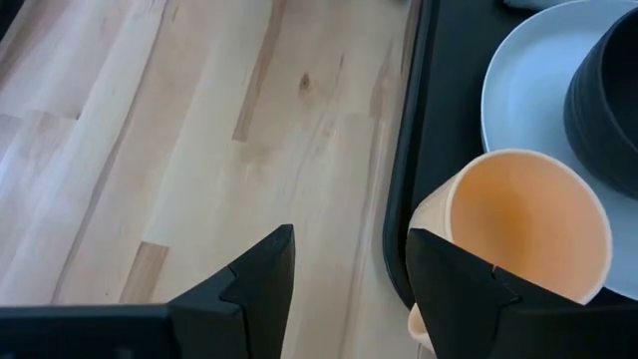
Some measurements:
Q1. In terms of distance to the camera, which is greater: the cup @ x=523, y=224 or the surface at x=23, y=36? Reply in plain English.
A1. Between the cup @ x=523, y=224 and the surface at x=23, y=36, the object deeper in the scene is the surface at x=23, y=36.

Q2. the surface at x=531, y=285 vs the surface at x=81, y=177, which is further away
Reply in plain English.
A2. Depth comparison of the surface at x=531, y=285 and the surface at x=81, y=177: the farther is the surface at x=81, y=177.

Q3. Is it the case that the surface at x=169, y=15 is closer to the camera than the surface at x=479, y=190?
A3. no

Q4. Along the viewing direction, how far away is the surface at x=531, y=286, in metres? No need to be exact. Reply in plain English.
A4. The scene depth at the surface at x=531, y=286 is 0.07 m.

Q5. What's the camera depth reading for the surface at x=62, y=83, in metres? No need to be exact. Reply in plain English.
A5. From the lens, the surface at x=62, y=83 is about 0.28 m away.

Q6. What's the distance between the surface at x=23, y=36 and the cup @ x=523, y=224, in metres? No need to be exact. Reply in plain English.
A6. Measured point to point, the surface at x=23, y=36 and the cup @ x=523, y=224 are 0.45 m apart.

